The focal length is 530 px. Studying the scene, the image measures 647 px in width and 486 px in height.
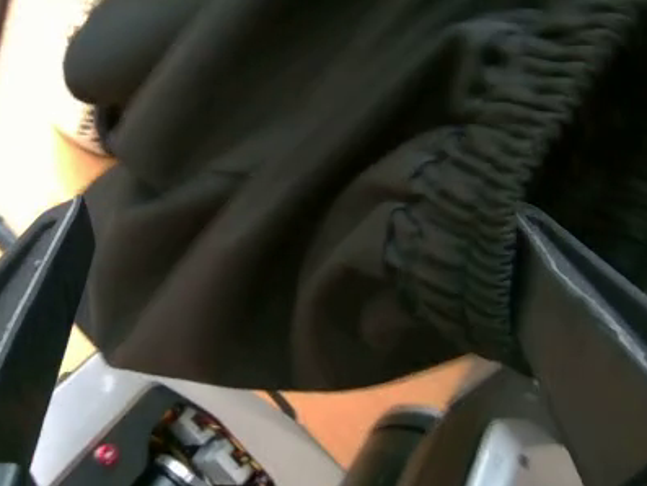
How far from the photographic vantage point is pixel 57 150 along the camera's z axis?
3.664 ft

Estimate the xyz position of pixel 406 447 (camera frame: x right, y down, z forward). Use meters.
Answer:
(0.061, 0.154, 0.413)

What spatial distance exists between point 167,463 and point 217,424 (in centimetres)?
9.3

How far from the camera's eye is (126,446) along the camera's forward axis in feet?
2.27

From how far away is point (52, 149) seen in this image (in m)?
1.11

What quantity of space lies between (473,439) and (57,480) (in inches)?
21.33

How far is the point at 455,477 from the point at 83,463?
52.1cm

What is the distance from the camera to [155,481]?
721mm

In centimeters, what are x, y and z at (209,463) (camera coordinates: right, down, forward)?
(-17.5, 33.7, 79.4)

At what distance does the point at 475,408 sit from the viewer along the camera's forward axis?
36.5 cm

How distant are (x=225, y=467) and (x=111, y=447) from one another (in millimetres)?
210

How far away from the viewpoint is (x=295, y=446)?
837 millimetres

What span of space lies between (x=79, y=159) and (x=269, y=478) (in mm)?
800

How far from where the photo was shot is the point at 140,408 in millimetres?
729

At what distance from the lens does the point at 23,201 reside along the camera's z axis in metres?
1.03

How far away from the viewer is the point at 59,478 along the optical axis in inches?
24.75

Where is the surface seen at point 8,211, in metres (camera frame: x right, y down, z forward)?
(-0.640, -0.065, 1.001)
